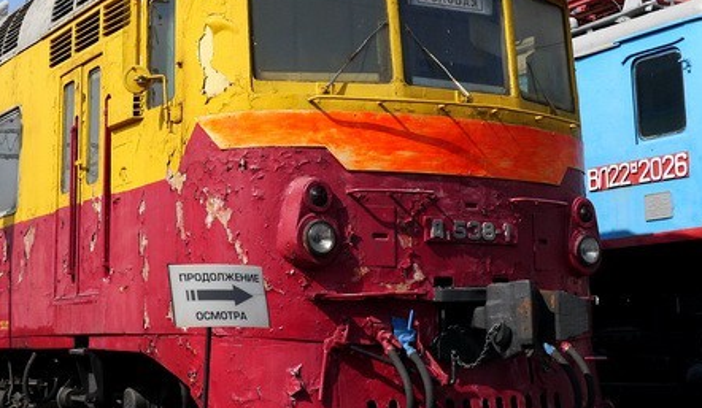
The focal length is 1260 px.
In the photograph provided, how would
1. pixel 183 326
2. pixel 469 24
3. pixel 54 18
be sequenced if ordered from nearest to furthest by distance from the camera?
pixel 183 326
pixel 469 24
pixel 54 18

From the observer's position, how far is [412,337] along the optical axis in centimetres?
711

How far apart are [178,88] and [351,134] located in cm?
112

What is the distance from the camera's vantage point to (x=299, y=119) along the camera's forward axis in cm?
720

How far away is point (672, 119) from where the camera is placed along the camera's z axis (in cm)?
1077

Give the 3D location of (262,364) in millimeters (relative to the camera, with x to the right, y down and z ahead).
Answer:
(-488, 882, 6960)

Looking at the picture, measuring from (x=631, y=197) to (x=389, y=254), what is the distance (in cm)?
446

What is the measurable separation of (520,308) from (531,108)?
1536 mm

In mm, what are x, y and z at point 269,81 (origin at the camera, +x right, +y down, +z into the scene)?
(-475, -709, 7266)

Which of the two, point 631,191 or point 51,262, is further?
point 631,191

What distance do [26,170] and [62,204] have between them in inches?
32.1

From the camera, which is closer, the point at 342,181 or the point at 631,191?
the point at 342,181

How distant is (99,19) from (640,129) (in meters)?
4.97

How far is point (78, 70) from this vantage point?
28.7ft

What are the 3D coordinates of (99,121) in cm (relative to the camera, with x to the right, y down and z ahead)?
(-169, -56, 839)

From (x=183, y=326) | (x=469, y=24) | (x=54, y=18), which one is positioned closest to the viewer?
(x=183, y=326)

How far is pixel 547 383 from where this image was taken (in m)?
7.49

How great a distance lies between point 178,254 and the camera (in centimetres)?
744

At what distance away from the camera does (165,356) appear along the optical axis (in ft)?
24.4

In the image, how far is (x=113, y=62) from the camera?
27.0ft

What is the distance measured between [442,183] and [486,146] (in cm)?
43

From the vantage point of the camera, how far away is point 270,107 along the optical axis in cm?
721

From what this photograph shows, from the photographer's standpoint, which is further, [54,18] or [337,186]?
[54,18]
